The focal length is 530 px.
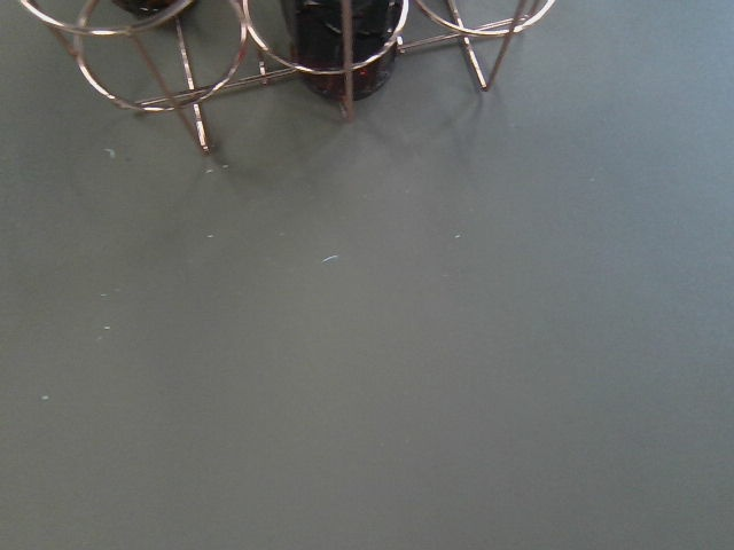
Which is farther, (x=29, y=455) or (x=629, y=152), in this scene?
(x=629, y=152)

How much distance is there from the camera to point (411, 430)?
303mm

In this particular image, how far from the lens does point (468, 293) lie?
32.0 cm

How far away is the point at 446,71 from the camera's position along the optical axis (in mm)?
346

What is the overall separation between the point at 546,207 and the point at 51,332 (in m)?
0.31

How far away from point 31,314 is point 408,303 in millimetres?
227

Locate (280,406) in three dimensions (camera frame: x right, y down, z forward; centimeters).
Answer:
(-5.0, 7.4, 30.7)

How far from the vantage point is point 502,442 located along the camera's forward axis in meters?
0.30

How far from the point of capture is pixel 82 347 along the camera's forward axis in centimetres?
31.6

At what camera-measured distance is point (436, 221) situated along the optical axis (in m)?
0.33

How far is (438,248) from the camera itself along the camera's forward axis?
32.6cm

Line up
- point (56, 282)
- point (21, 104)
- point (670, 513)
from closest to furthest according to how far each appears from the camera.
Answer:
point (670, 513) < point (56, 282) < point (21, 104)

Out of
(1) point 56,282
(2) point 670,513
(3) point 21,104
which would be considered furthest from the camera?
(3) point 21,104

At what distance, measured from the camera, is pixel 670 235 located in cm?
32.6

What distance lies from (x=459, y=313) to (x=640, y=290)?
110mm

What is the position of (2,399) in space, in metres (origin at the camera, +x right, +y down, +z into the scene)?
(-0.214, 0.071, 0.311)

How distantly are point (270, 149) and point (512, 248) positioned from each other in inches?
6.46

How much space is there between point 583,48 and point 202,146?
0.848 feet

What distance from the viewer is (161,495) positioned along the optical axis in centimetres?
29.9

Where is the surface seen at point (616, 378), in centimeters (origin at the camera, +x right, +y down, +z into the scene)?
(14.4, 5.8, 30.8)

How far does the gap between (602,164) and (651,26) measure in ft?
0.36

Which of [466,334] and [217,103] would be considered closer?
[466,334]

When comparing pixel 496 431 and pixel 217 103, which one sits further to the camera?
pixel 217 103
